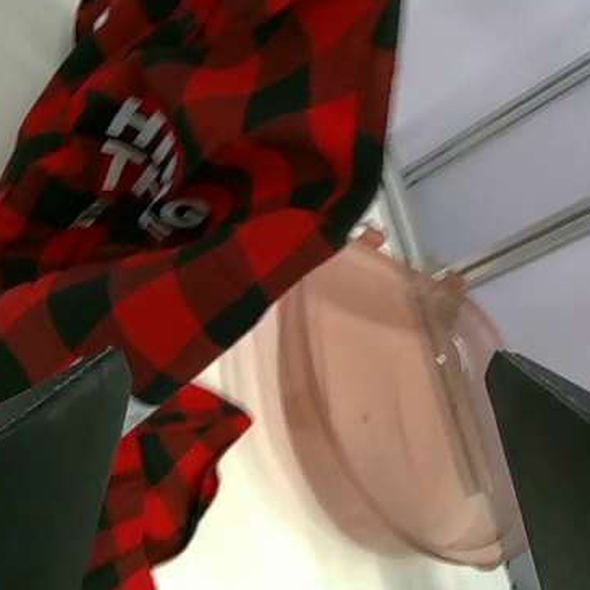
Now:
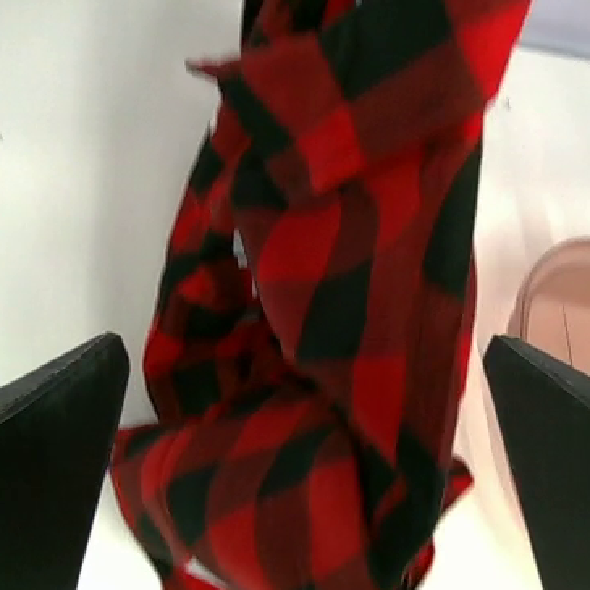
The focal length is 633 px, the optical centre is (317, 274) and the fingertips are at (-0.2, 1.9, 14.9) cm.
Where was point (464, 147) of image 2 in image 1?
out of view
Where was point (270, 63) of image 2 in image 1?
out of view
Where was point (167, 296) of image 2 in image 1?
[22, 167]
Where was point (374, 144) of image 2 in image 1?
out of view
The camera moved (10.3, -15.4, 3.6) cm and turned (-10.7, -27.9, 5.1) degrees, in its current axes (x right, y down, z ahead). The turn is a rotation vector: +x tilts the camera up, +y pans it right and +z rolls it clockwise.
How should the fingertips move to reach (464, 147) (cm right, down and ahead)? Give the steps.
Same point in image 1: out of view, so can't triangulate
Depth ≈ 16.9 cm
Right of the camera = (x − centre x) × depth ÷ focal length = (464 − 317) × 16.9 ÷ 633 = 3.9 cm
Down from the camera = (y − centre y) × depth ÷ focal length = (147 − 274) × 16.9 ÷ 633 = -3.4 cm
From the fingertips = (right, down, depth) − fingertips = (3.9, -3.4, 16.9) − (-0.2, 1.9, 14.9) = (4.1, -5.3, 2.0) cm
If I closed now, would that point be between the fingertips? no
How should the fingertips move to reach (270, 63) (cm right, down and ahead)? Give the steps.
Same point in image 1: out of view, so can't triangulate
Depth ≈ 20.3 cm
Right of the camera = (x − centre x) × depth ÷ focal length = (270 − 317) × 20.3 ÷ 633 = -1.5 cm
Down from the camera = (y − centre y) × depth ÷ focal length = (63 − 274) × 20.3 ÷ 633 = -6.8 cm
From the fingertips = (right, down, depth) − fingertips = (-1.5, -6.8, 20.3) − (-0.2, 1.9, 14.9) = (-1.3, -8.7, 5.4) cm
If I closed now, would that point be between the fingertips? no
